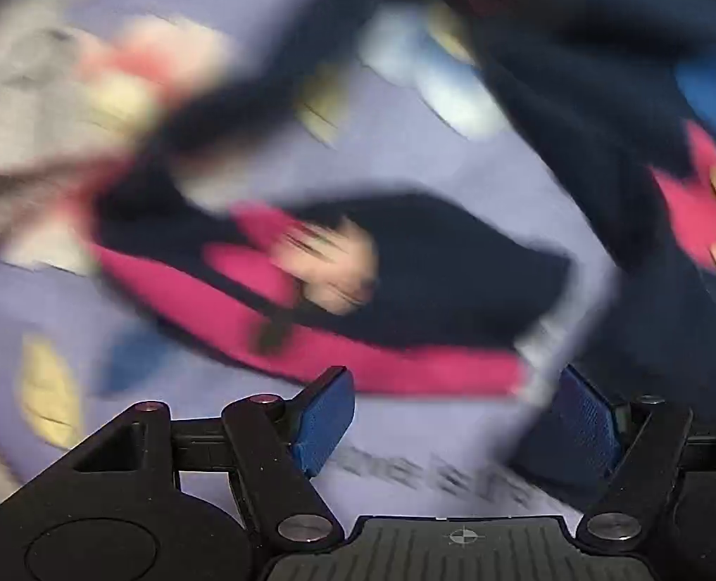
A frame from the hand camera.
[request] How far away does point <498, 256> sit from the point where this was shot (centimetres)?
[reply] The depth is 21.1 cm.
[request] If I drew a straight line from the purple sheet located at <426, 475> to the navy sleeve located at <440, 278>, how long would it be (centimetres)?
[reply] It's about 7.7 cm.
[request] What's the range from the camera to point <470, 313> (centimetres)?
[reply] About 20.3 cm from the camera.
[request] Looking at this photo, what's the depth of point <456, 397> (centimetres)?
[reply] Looks like 19.8 cm.
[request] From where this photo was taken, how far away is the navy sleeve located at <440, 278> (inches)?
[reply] The camera is 8.2 in from the navy sleeve located at <440, 278>.
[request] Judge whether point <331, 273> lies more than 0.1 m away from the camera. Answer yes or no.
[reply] Yes.
